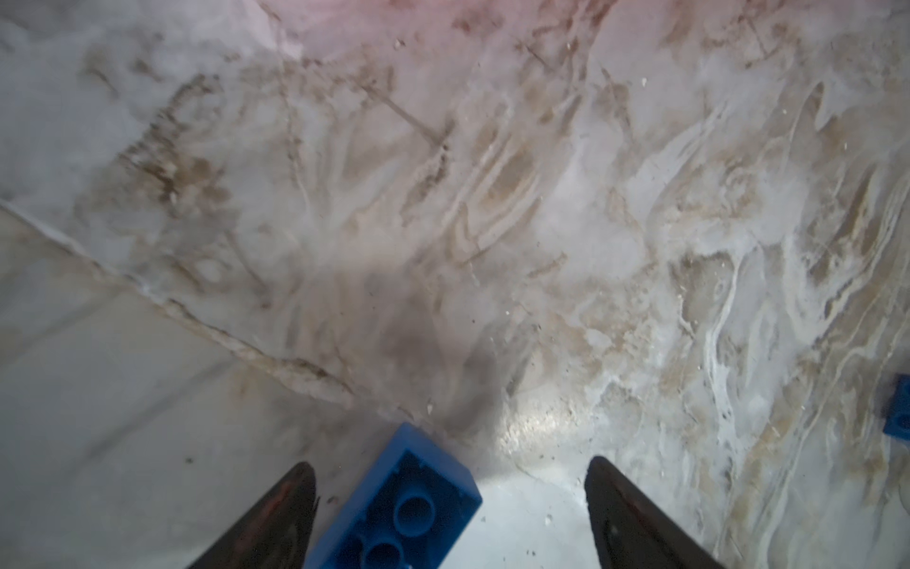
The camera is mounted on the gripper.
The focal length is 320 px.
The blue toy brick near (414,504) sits 102 millimetres from the camera.
